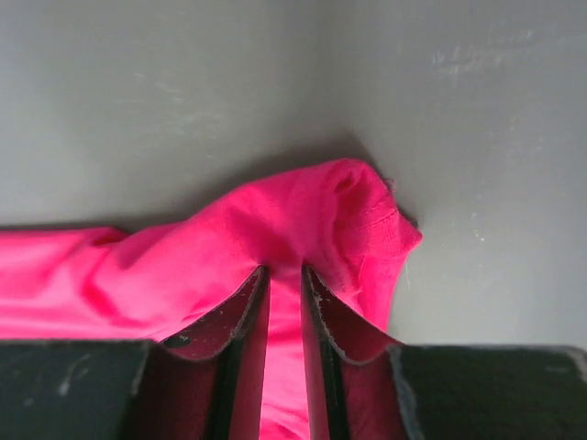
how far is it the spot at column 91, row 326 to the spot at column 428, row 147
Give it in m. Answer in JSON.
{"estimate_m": 0.184}
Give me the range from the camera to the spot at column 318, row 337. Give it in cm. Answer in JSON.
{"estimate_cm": 7.9}
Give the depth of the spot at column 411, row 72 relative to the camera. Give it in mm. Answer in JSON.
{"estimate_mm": 103}
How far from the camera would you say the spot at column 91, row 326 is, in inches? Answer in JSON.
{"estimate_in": 7.4}
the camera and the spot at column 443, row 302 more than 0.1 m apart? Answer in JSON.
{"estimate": true}
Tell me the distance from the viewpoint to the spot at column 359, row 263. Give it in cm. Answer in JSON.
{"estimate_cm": 14.1}
